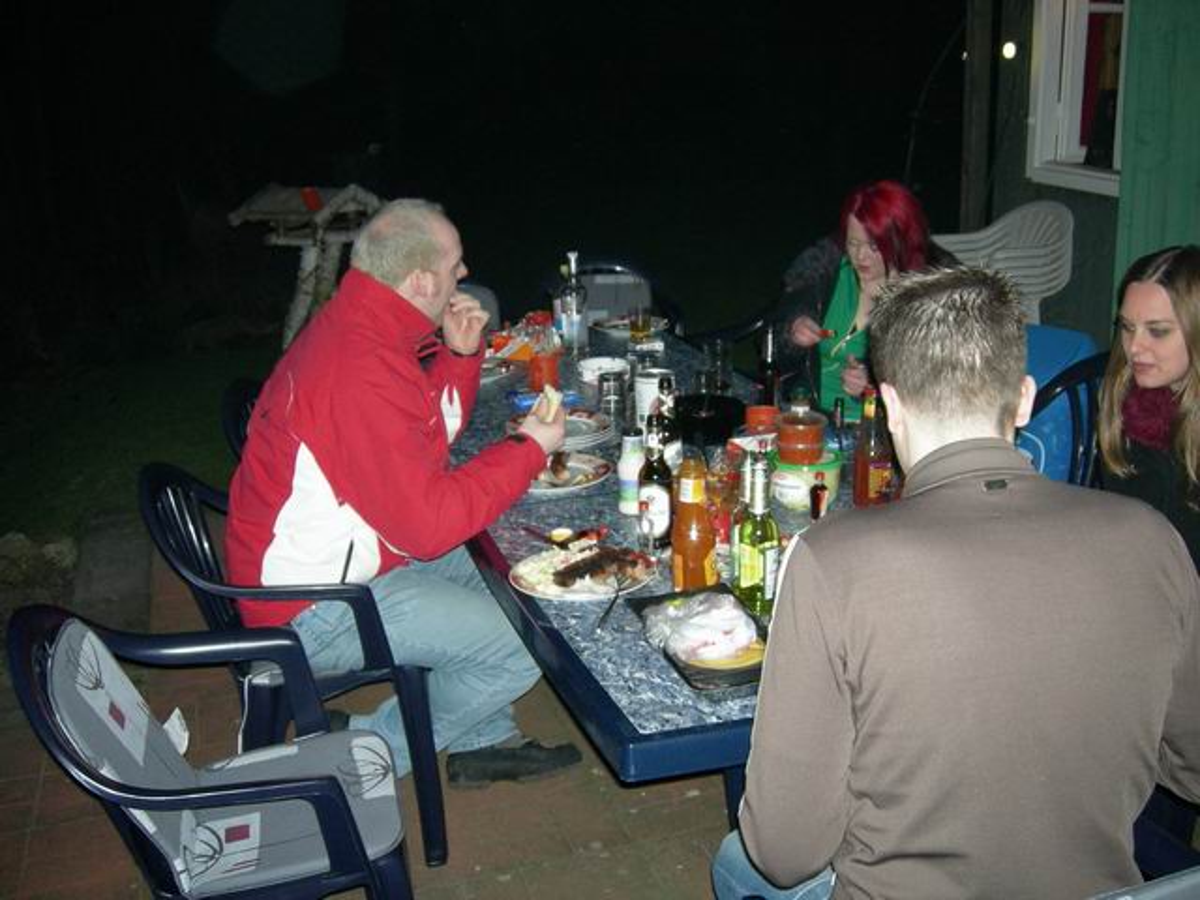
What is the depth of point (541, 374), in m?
3.23
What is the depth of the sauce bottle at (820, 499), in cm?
228.6
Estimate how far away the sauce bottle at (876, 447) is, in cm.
233.2
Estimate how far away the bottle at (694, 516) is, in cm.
210.5
